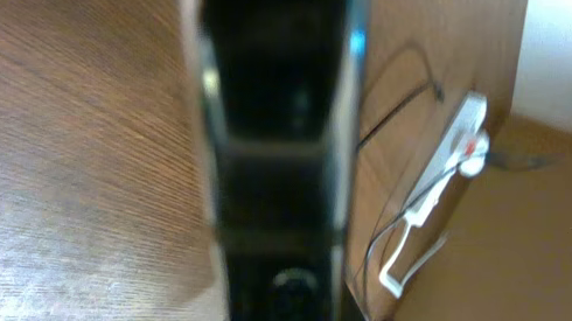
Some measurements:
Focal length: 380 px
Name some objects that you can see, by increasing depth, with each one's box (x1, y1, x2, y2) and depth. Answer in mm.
white plug: [459, 131, 489, 177], 519 mm
white power strip: [379, 92, 489, 298], 527 mm

